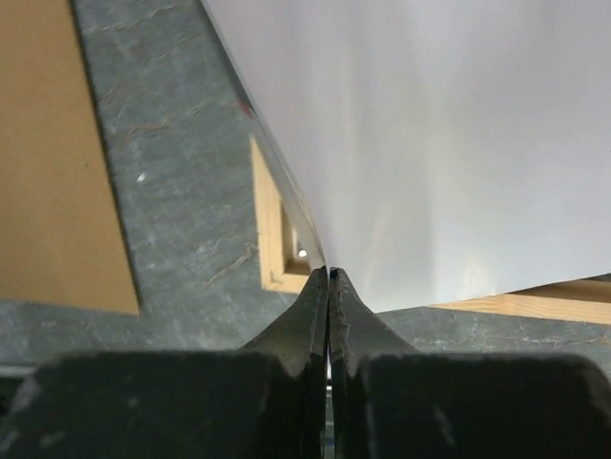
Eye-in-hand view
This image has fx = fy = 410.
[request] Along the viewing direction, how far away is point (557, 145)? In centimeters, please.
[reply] 20.0
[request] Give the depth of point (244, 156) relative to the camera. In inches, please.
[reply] 9.7
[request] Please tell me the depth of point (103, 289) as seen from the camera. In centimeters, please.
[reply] 31.7
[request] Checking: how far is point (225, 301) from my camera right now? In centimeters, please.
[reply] 29.8
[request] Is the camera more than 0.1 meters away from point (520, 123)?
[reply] Yes.
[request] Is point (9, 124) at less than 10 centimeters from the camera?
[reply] No.
